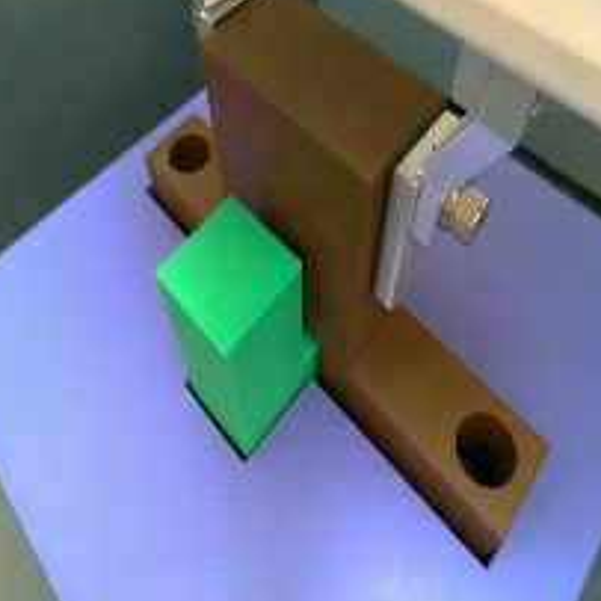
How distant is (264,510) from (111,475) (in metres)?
0.055

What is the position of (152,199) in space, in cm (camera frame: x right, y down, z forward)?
(-7.0, -3.6, 21.6)

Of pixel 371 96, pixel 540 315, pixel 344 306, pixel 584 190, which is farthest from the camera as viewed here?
pixel 584 190

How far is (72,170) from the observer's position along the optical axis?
0.286 meters

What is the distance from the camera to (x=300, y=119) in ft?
0.373

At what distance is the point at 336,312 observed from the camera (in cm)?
14.9

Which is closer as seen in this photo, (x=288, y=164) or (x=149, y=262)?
(x=288, y=164)

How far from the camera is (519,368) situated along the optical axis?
176 mm

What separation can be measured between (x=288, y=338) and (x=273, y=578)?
57 millimetres

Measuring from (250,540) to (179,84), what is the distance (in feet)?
0.832

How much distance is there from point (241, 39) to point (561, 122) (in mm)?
236

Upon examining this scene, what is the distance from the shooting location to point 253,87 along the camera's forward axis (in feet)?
0.393

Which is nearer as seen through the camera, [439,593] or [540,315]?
[439,593]

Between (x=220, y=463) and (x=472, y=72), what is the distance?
0.121m

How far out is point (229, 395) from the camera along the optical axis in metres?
0.139

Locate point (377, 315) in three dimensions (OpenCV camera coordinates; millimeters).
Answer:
(27, 4, 161)

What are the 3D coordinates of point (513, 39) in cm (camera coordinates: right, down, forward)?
(3.0, -2.8, 6.5)

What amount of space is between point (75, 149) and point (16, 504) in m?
0.184

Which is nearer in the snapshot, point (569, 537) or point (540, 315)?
point (569, 537)

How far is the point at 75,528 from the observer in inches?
5.97

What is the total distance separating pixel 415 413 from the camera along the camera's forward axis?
16.1cm

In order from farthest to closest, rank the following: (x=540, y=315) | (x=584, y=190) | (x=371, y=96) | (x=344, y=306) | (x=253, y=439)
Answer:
(x=584, y=190) > (x=540, y=315) > (x=253, y=439) > (x=344, y=306) > (x=371, y=96)

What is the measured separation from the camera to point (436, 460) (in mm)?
154
